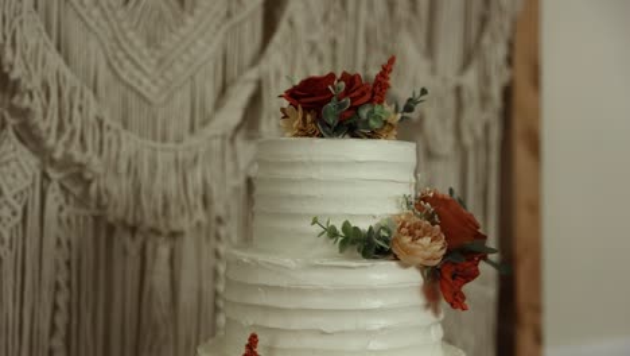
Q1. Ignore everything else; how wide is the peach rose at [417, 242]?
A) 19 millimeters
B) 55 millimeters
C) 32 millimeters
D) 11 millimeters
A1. B) 55 millimeters

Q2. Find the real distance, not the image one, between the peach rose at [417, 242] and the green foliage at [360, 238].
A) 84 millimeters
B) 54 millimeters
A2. B) 54 millimeters

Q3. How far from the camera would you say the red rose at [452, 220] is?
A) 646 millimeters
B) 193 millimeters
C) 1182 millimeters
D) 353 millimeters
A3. C) 1182 millimeters

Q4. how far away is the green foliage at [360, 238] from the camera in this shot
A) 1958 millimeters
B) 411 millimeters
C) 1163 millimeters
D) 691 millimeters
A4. C) 1163 millimeters

